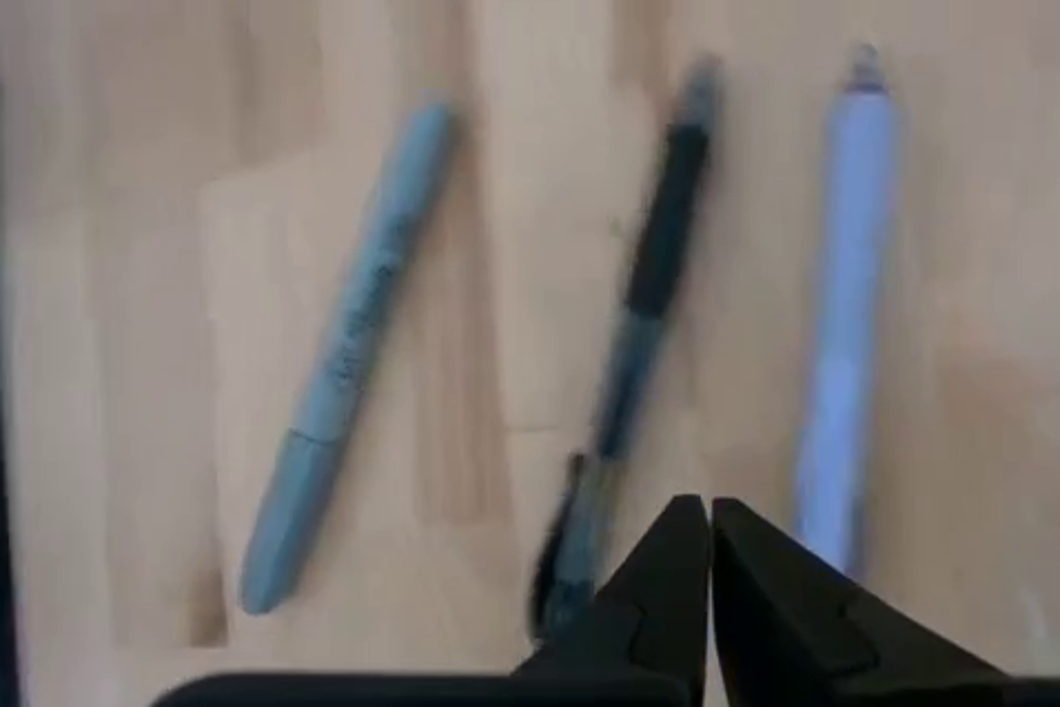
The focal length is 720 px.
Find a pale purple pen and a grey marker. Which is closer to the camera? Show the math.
Pale purple pen: pixel (841, 311), depth: about 14.1 cm
Grey marker: pixel (347, 355), depth: about 17.3 cm
Compare the depths: 14.1 < 17.3
Closer: pale purple pen
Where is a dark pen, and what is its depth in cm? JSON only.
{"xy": [626, 355], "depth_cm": 15.2}
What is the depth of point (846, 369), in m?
0.14
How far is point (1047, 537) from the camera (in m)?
0.13
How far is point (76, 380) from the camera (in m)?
0.23
